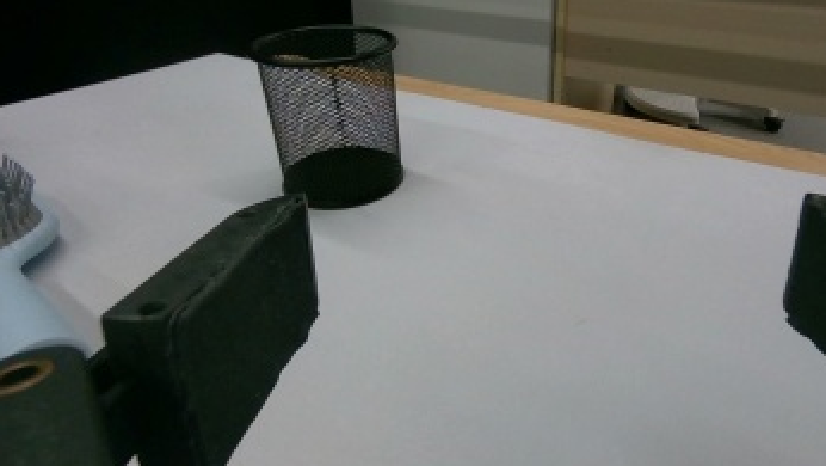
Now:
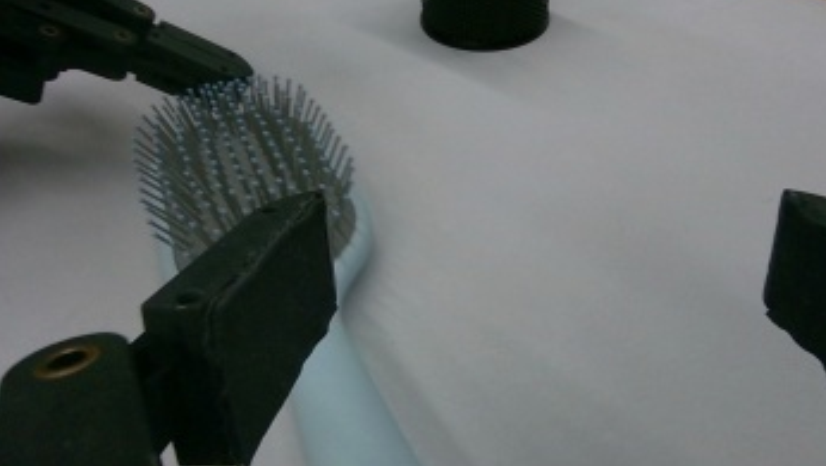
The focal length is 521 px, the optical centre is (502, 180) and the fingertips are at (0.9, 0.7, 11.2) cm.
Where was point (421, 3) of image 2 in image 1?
[282, 173]
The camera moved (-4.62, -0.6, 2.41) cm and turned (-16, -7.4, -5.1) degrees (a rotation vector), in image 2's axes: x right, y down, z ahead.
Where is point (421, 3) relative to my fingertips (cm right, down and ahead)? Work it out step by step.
Same point in image 1: (282, 173)
Lens distortion: small
Corrected for the turn = (282, 173) rotated by (16, 7.4, 5.1) degrees = (357, 10)
Shift in x = 357 - 421 = -64 px
Pixels from centre = 357 - 502 = -145 px
Depth = (focal length * move right - pixels from centre * move ahead) / shift = (521 * (-4.62) - (-145) * 2.41) / (-64) = (-2407.02 - (-349.45)) / (-64) = -2057.57 / (-64) = 32.1 cm
Right of the camera = (x - centre x) * depth / focal length = (421 - 502) * 32.1 / 521 = -5.0 cm
Down from the camera = (y - centre y) * depth / focal length = (3 - 180) * 32.1 / 521 = -10.9 cm
From the fingertips = (right, down, depth) - fingertips = (-5.0, -10.9, 32.1) - (0.9, 0.7, 11.2) = (-5.9, -11.6, 20.9) cm
Between the fingers? no
